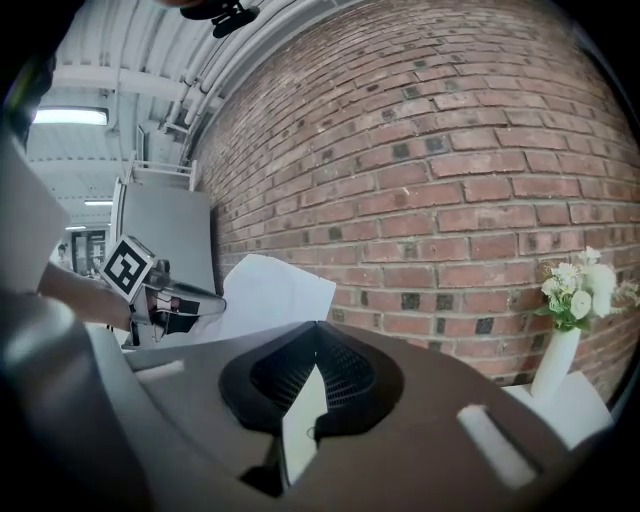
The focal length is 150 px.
> please estimate depth for pixel [234, 343]
[centimeters]
6.2 centimetres
> How far would I have to move to get from pixel [444, 247] to pixel [345, 289] in a straight line? [centimeters]
26.2 centimetres
> is pixel [230, 310] nearer to camera compared to pixel [419, 139]
Write 1 for yes and 0 for no.
1
> Work out how far pixel [419, 139] is from pixel [234, 343]. [centimeters]
45.9 centimetres
> Say which is more distant from the camera: pixel [224, 155] or pixel [345, 289].
pixel [224, 155]
> What's the camera's distance to pixel [331, 155]? [centimeters]
39.8 centimetres
